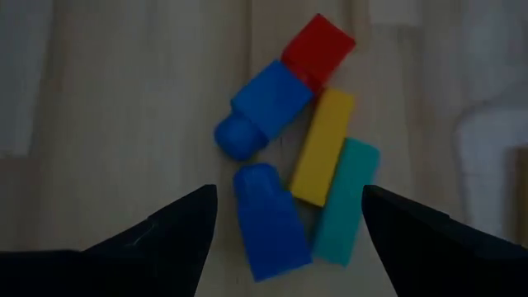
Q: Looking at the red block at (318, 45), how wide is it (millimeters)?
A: Approx. 32 millimeters.
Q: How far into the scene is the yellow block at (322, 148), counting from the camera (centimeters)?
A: Approx. 16.6 centimeters.
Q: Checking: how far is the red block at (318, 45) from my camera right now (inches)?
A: Approx. 6.5 inches.
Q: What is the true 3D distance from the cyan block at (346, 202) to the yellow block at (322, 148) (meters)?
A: Approx. 0.036 meters.
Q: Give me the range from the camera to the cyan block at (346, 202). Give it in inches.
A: Approx. 6.4 inches.
